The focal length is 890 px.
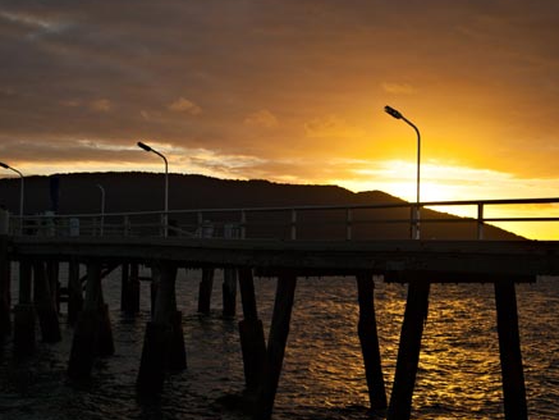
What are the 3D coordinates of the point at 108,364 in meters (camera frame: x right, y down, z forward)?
(-5.97, 5.38, 31.48)

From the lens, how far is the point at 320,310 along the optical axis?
65538 millimetres

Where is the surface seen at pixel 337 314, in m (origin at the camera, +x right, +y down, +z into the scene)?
(4.00, 7.25, 61.76)

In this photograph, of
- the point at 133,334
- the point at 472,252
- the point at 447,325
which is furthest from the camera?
the point at 447,325

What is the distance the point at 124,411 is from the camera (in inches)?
903

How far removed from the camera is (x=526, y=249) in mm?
13762

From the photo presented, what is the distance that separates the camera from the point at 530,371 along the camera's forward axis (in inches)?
1271

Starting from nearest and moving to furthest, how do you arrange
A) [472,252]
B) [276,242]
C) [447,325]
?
1. [472,252]
2. [276,242]
3. [447,325]

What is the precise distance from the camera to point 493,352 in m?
39.8

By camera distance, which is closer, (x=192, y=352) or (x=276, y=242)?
(x=276, y=242)

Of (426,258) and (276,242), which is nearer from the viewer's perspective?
(426,258)

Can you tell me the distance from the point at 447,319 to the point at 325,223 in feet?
144

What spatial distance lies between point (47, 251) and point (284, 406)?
1282cm

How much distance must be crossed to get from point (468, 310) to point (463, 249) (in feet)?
204

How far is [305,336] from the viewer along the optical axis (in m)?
44.5

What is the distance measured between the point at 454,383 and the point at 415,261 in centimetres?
1411

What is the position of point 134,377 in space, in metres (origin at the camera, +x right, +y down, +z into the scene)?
(-4.58, 5.30, 28.57)

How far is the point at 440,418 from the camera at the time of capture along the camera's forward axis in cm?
2258

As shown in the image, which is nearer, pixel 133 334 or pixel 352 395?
pixel 352 395

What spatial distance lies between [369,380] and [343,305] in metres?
52.1

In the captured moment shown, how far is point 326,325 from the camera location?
2017 inches

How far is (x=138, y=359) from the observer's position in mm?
32985

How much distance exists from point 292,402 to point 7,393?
846 centimetres
